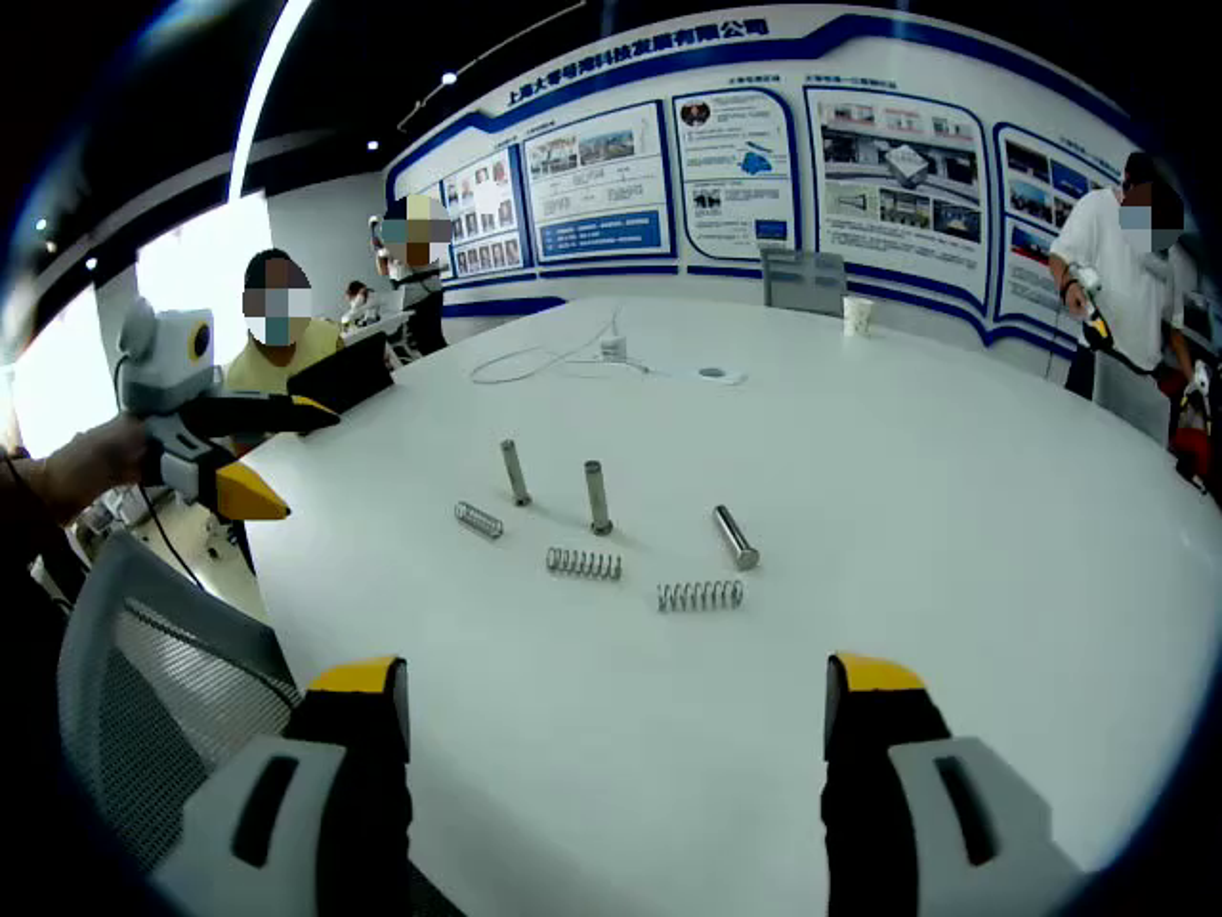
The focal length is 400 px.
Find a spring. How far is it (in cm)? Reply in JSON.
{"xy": [592, 564], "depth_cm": 26.1}
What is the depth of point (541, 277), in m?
2.836
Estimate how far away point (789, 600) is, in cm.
22.7
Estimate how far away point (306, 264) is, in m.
2.911
